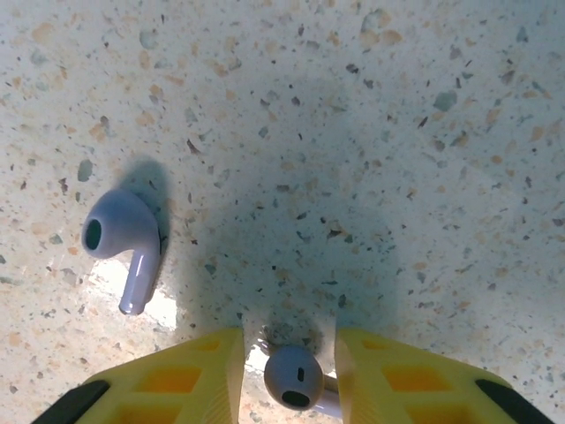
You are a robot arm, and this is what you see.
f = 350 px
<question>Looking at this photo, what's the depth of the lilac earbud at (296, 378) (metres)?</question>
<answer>0.083 meters</answer>
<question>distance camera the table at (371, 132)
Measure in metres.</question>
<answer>0.080 meters</answer>
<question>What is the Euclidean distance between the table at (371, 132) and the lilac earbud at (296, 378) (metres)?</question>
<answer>0.061 meters</answer>
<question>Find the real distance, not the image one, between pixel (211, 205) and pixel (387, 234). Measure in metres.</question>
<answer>0.044 meters</answer>
